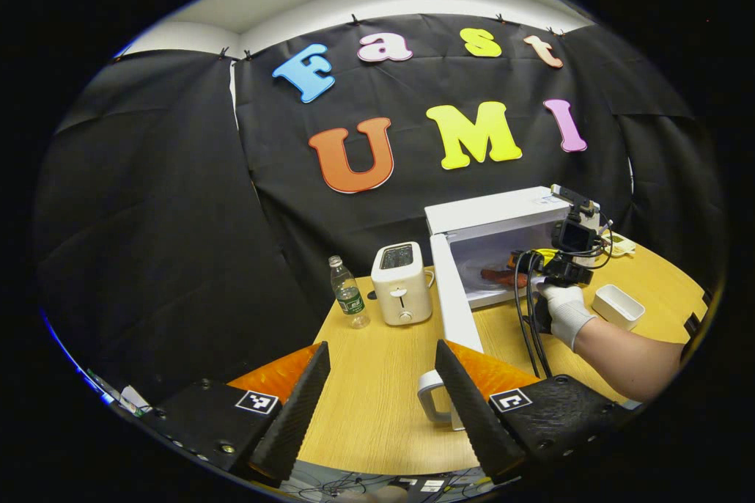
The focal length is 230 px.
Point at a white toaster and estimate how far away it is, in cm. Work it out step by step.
Location: (397, 274)
Endpoints: (375, 289), (424, 279)
Span in the image = √((424 − 375)² + (289 − 279)²) = 50 px
Actual span ≈ 11.3 cm
Distance from the camera = focal length × actual span / span in the image = 230 × 11.3 / 50 = 52.0 cm
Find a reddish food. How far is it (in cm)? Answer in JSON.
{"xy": [501, 276], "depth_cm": 53.9}
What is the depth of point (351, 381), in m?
0.388
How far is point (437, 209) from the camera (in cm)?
64.6
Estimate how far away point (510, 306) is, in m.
0.497
